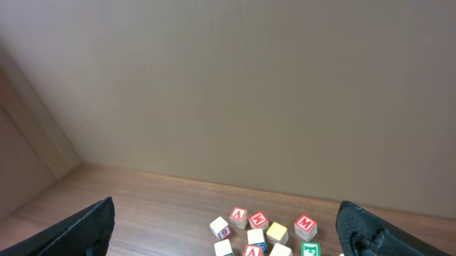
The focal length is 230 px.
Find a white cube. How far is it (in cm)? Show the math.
Pixel: (221, 230)
Opposite edges: (213, 221), (227, 235)
Apparent size = √((227 − 213)² + (235 − 221)²) = 20 px
Actual size ≈ 4.1 cm
Distance = focal length × actual size ÷ apparent size = 230 × 4.1 ÷ 20 = 47.1 cm
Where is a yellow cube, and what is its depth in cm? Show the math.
Pixel: (276, 234)
Opposite edges: (266, 233), (287, 233)
Apparent size = 287 − 266 = 21 px
Actual size ≈ 3.9 cm
Distance = focal length × actual size ÷ apparent size = 230 × 3.9 ÷ 21 = 42.7 cm
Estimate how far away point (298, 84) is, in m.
0.402
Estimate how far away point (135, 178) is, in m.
0.771
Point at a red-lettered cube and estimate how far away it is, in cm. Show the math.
Pixel: (304, 224)
Opposite edges: (299, 235), (312, 219)
Apparent size = √((312 − 299)² + (235 − 219)²) = 21 px
Actual size ≈ 4.0 cm
Distance = focal length × actual size ÷ apparent size = 230 × 4.0 ÷ 21 = 43.8 cm
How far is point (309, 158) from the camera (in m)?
0.477
